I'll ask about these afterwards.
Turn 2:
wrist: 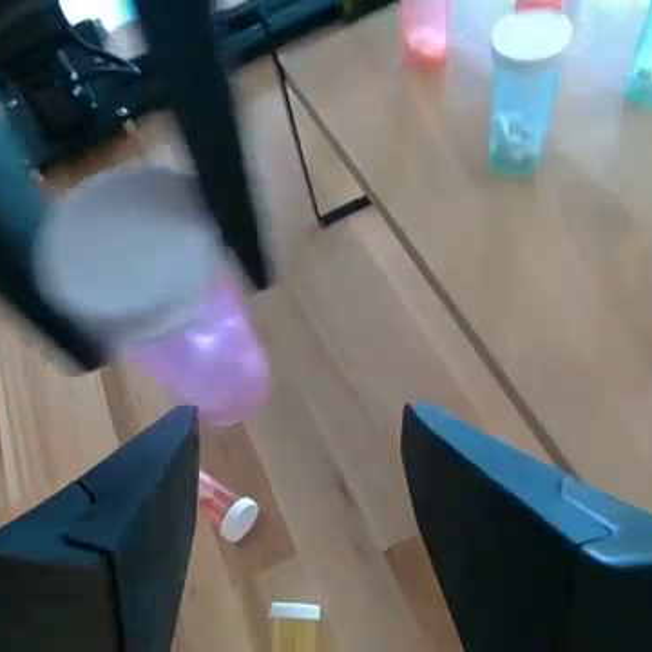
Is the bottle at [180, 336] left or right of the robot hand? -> left
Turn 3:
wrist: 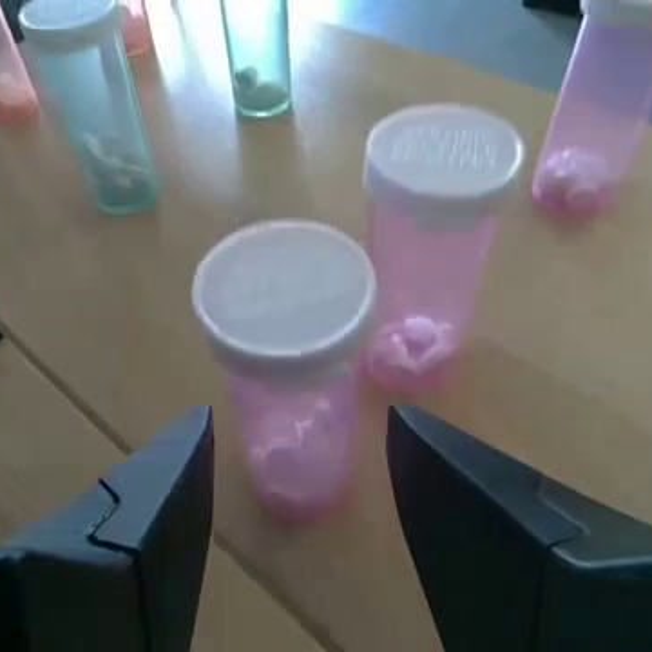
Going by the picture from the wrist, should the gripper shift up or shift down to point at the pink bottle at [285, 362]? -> up
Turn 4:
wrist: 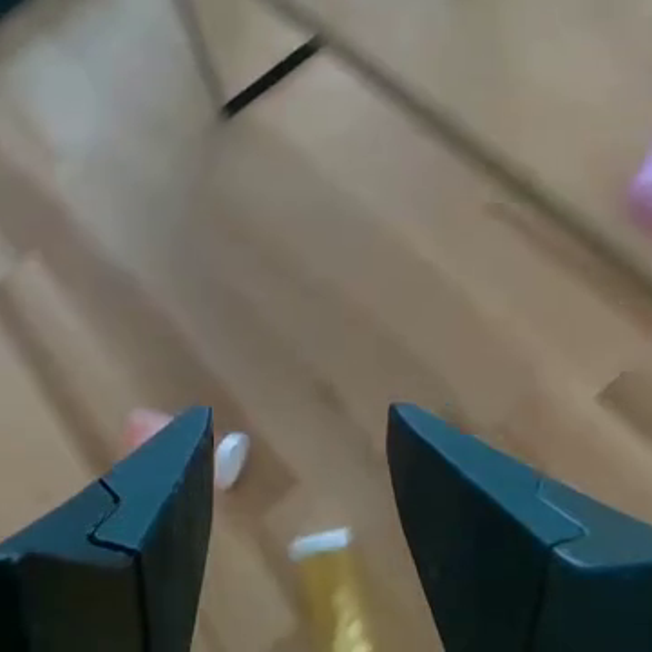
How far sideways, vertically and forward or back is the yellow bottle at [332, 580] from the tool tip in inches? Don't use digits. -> right: one inch; down: six inches; forward: five inches
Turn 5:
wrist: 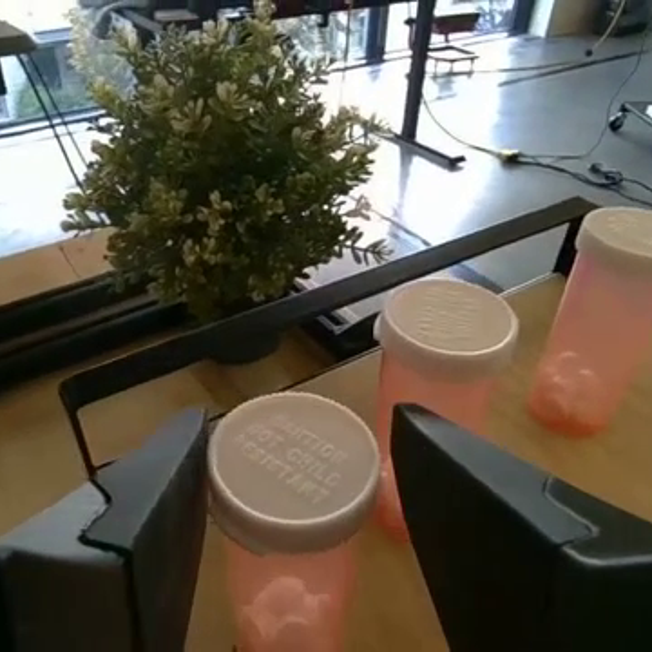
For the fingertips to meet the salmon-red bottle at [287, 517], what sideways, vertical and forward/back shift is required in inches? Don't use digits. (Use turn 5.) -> left: zero inches; down: zero inches; back: one inch
